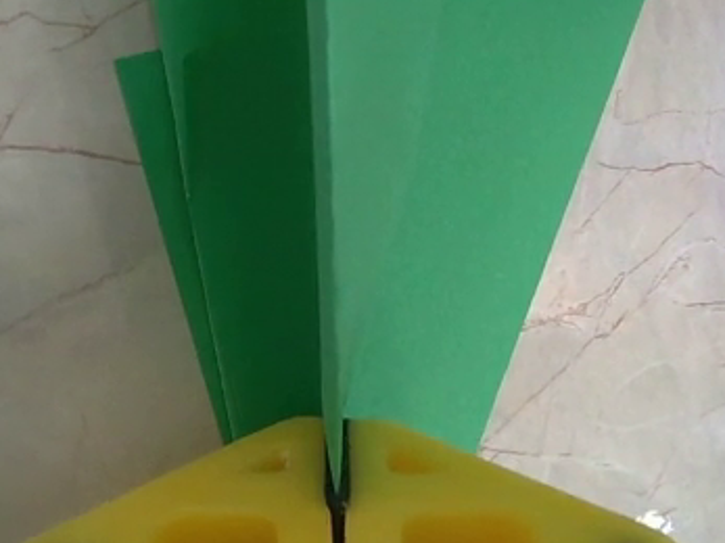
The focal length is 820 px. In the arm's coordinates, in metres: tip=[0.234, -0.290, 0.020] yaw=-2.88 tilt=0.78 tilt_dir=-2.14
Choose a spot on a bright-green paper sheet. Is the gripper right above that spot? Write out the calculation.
Bright-green paper sheet: pixel (391, 53)
Where the gripper would land: (315, 455)
Offset right in the picture ~ 0.008 m
Offset up in the picture ~ 0.048 m
Picture right, in the arm's axes = (cos(yaw), sin(yaw)) = (cos(-2.88), sin(-2.88)) = (-0.966, -0.259)
Picture up, in the arm's axes = (-sin(yaw), cos(yaw)) = (0.259, -0.966)
Move = offset right * picture right + offset up * picture up = 0.008 * (-0.966, -0.259) + 0.048 * (0.259, -0.966) = (0.005, -0.048) m
Target = tip + move = (0.234, -0.290) + (0.005, -0.048) = (0.239, -0.338) m
Distance to move = sqrt(0.005**2 + (-0.048)**2) = 0.048 m
Lined up (within 0.02 m)? 0.048 >= 0.02, so no
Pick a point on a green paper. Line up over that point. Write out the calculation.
Green paper: pixel (471, 28)
Where the gripper would land: (315, 455)
Offset right in the picture ~ 0.023 m
Offset up in the picture ~ 0.053 m
Picture right, in the arm's axes = (cos(yaw), sin(yaw)) = (cos(-2.88), sin(-2.88)) = (-0.966, -0.259)
Picture up, in the arm's axes = (-sin(yaw), cos(yaw)) = (0.259, -0.966)
Move = offset right * picture right + offset up * picture up = 0.023 * (-0.966, -0.259) + 0.053 * (0.259, -0.966) = (-0.008, -0.057) m
Target = tip + move = (0.234, -0.290) + (-0.008, -0.057) = (0.226, -0.347) m
Distance to move = sqrt((-0.008)**2 + (-0.057)**2) = 0.058 m
Lined up before moving (within 0.02 m)? 0.058 >= 0.02, so no
